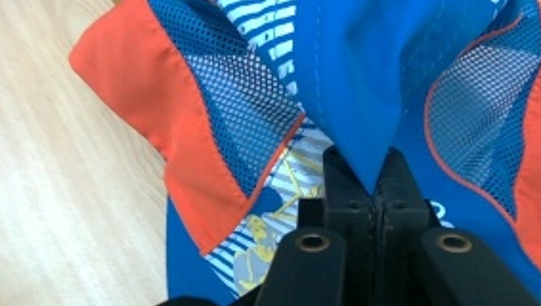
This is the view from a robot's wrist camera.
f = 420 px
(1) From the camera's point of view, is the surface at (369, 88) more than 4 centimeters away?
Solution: yep
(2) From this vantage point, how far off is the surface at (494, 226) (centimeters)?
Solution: 12.6
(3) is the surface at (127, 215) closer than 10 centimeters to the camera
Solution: nope
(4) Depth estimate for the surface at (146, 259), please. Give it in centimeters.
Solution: 24.8
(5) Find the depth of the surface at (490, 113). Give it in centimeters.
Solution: 13.2
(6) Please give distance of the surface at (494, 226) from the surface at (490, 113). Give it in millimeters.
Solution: 38
